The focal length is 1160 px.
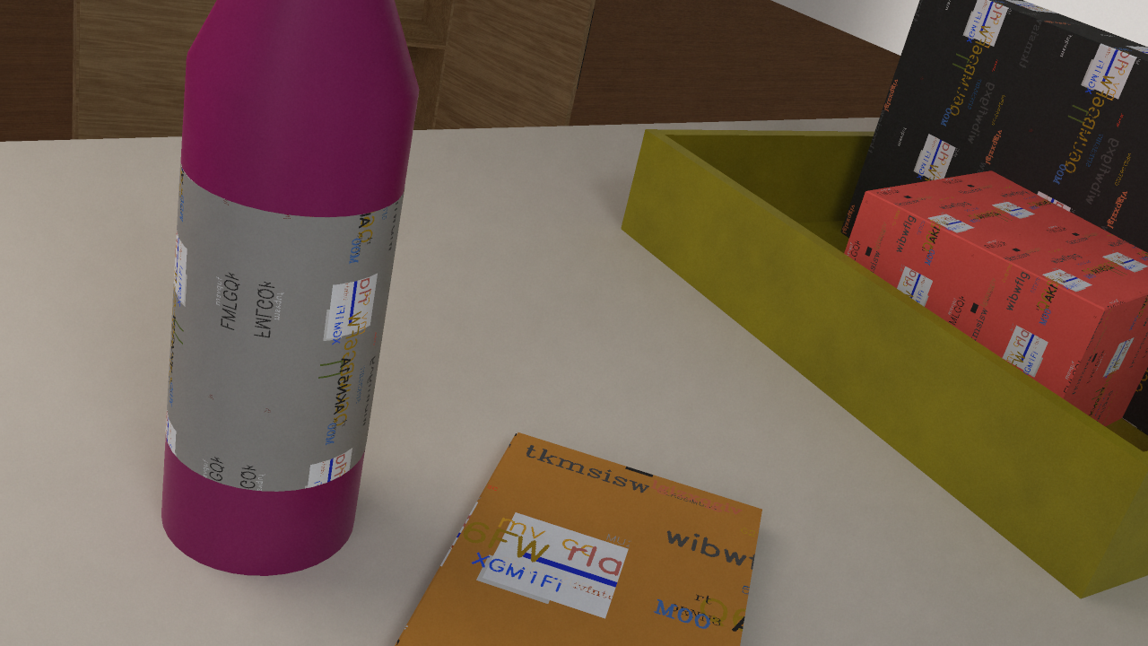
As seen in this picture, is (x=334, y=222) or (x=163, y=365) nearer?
(x=334, y=222)

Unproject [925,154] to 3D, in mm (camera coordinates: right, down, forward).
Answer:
(251, -120, 825)

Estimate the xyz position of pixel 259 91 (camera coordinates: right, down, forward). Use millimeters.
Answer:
(-96, -71, 353)

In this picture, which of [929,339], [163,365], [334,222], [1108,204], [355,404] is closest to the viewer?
[334,222]

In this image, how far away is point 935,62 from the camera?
0.811m

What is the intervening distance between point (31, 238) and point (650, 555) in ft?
1.277

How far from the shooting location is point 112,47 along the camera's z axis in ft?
7.666

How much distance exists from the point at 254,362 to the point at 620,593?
16.9 centimetres

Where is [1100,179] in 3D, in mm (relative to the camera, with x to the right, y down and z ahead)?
(324, -88, 711)

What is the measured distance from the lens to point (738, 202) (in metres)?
0.715

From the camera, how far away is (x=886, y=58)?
5827mm

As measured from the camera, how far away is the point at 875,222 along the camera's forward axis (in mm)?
680

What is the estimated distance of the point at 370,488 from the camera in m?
0.500

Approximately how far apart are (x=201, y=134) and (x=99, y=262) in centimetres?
29.3

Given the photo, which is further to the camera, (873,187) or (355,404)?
(873,187)

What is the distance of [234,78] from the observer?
1.163 feet

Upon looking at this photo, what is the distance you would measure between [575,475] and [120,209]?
1.127 ft

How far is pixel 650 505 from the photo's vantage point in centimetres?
51.3

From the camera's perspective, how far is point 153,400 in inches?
20.62

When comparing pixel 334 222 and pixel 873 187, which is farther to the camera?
pixel 873 187

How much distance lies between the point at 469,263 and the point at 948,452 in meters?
0.305

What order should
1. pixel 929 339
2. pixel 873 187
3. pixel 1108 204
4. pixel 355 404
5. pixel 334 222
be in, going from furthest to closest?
pixel 873 187, pixel 1108 204, pixel 929 339, pixel 355 404, pixel 334 222

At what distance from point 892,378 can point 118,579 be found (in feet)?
1.305
